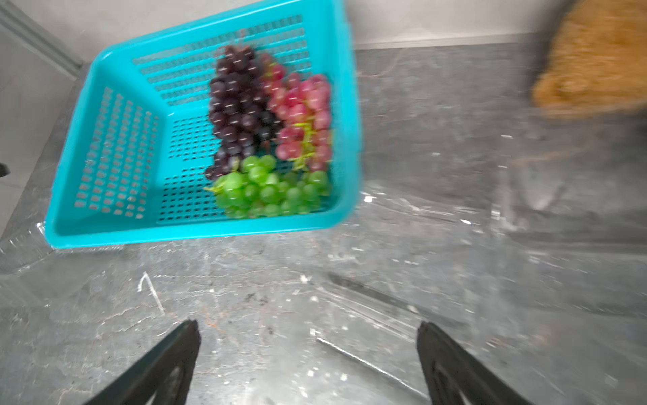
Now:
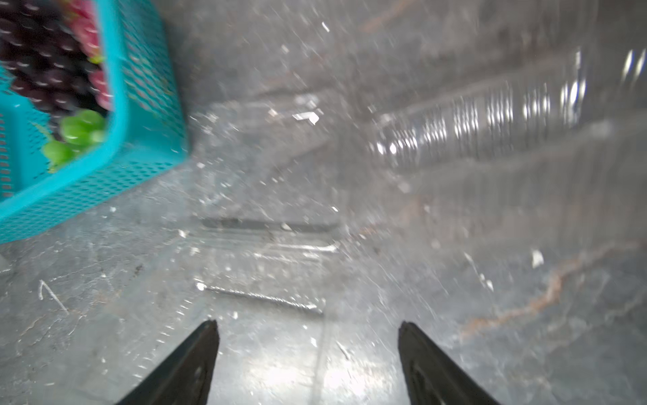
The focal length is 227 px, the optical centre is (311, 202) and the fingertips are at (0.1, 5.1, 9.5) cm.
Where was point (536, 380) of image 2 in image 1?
out of view
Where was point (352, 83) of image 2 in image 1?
[495, 201]
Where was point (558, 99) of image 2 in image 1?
out of view
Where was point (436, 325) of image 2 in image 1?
out of view
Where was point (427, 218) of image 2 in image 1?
[561, 350]
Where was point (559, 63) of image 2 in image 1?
out of view
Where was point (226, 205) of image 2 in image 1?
[354, 268]
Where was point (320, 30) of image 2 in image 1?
[471, 150]
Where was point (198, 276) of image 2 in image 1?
[312, 325]
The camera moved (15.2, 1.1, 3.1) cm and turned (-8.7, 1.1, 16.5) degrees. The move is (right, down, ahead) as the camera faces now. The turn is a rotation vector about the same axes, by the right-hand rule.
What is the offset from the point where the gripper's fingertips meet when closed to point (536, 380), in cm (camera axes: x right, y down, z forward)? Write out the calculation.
In image 1: out of view, so can't triangulate
Depth ~ 17.4 cm
Right of the camera ~ 17.3 cm
Down from the camera ~ 12.7 cm
Offset = (right, down, depth) - fingertips = (17.3, 12.7, 17.4) - (0.1, 5.1, 9.5) = (17.2, 7.6, 7.9) cm
Would closing now pinch that exact spot? no
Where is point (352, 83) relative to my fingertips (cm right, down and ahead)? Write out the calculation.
In image 1: (495, 201)
Lens distortion: small
With the camera's turn undone = (495, 201) rotated by (8.7, -1.1, -16.5) degrees = (480, 114)
Parallax in x = 480 - 352 = 128 px
Pixels from centre = 480 - 311 = 169 px
Depth = (focal length * move right - pixels from centre * move ahead) / parallax = (227 * 15.2 - 169 * 3.1) / 128 = (3450.4 - 523.9) / 128 = 2926.5 / 128 = 22.9 cm
Right of the camera ~ 4.1 cm
Down from the camera ~ -11.2 cm
Offset = (right, down, depth) - fingertips = (4.1, -11.2, 22.9) - (0.1, 5.1, 9.5) = (4.0, -16.3, 13.4) cm
Would closing now pinch that exact spot? no
